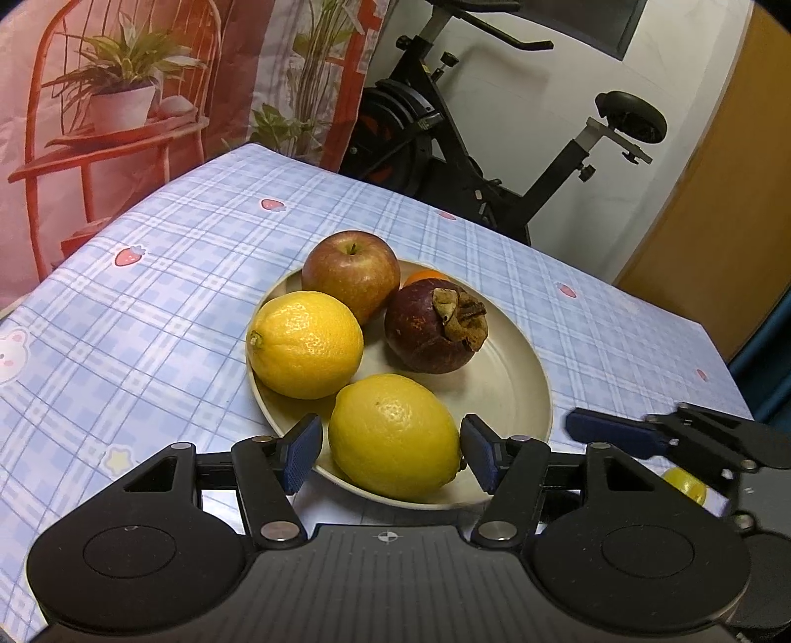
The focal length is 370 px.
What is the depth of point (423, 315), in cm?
20.2
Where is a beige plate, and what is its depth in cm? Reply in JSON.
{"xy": [523, 376], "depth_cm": 25.0}
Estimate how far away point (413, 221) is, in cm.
41.9
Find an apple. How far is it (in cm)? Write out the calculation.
Pixel: (351, 276)
Endpoints: (314, 247), (392, 295)
Size in the image = sqrt((392 - 314)**2 + (295 - 247)**2) = 92 px
True size ~ 5.7 cm
Depth = focal length * true size / size in the image = 370 * 5.7 / 92 = 22.9 cm
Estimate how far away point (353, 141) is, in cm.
116.0
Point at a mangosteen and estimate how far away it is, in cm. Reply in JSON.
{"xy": [436, 331], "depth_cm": 20.0}
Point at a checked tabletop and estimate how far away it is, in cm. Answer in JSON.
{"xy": [163, 307], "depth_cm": 22.0}
